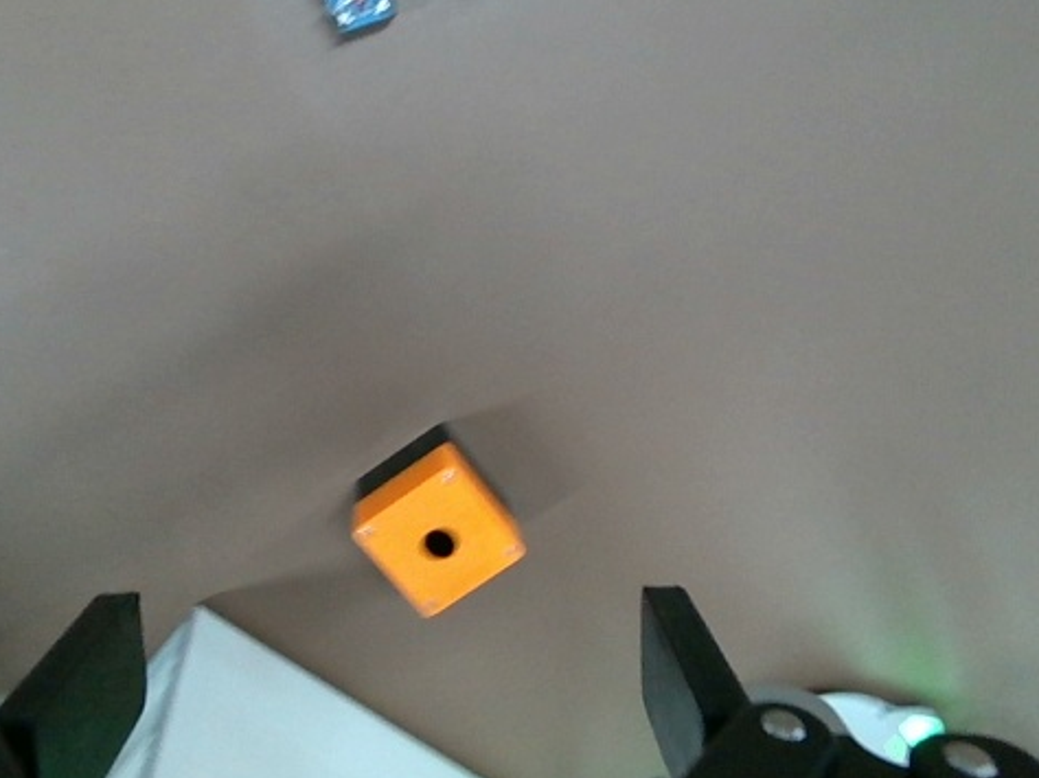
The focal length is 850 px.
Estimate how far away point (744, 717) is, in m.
0.105
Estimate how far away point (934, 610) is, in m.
0.634
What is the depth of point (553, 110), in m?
0.503
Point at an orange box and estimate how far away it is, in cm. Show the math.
Pixel: (435, 529)
Endpoints: (386, 462), (475, 587)
Span in the image = √((475 − 386)² + (587 − 462)²) = 153 px
Physical span ≈ 9.6 cm
Depth = focal length × physical span / span in the image = 850 × 9.6 / 153 = 53.3 cm
